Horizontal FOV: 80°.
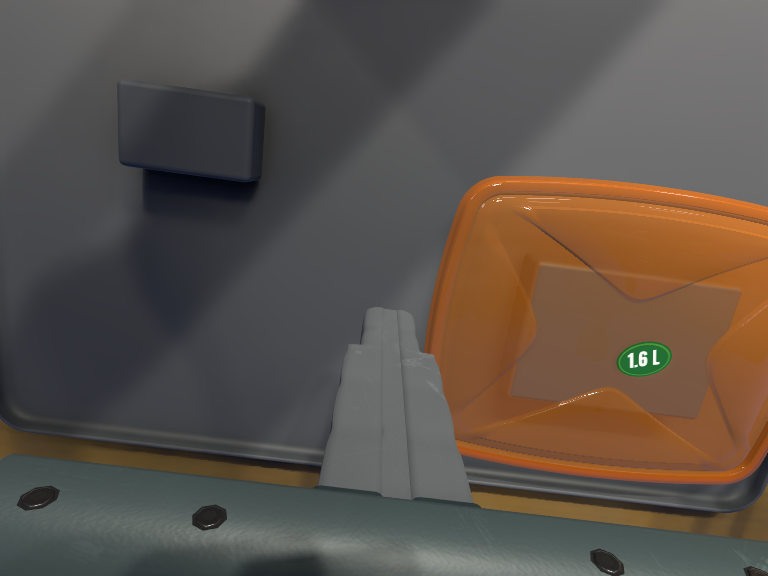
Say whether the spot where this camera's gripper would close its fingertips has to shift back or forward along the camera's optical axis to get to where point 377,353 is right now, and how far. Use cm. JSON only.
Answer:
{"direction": "back", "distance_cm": 5.4}

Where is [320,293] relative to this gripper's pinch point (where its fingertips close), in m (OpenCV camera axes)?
(-0.036, -0.018, 0.046)

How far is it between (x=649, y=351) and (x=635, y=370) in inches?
0.47

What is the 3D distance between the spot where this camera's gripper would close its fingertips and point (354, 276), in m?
0.054

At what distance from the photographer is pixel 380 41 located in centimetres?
22.0

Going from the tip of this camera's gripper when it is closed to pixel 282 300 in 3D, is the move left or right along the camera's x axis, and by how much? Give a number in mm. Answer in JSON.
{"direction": "left", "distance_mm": 57}

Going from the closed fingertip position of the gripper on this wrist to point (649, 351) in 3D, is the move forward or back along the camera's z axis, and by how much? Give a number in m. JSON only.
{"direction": "forward", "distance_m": 0.028}

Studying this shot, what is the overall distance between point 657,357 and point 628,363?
1.5cm

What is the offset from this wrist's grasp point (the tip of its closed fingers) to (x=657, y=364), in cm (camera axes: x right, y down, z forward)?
(14.0, 1.9, 3.0)

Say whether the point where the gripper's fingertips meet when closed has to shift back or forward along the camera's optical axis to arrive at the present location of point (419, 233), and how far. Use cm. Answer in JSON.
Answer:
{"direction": "forward", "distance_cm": 3.7}

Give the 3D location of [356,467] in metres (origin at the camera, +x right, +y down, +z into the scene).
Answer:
(-0.006, 0.038, 0.097)

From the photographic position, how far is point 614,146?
23.2 centimetres

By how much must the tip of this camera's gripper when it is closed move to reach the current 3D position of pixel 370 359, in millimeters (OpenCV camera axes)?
(-5, 2, -59)

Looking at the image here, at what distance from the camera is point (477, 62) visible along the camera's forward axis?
0.728 feet

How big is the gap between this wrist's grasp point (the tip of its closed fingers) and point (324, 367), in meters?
0.073

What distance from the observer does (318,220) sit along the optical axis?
9.55 inches

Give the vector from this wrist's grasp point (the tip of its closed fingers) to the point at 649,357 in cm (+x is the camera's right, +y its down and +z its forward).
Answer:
(13.6, 1.5, 2.9)

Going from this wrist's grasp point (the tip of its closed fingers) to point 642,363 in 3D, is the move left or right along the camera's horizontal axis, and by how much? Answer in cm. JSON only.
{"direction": "right", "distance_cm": 13.2}

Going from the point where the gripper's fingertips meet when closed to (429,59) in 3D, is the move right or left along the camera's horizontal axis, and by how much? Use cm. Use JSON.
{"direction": "right", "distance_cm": 2.1}
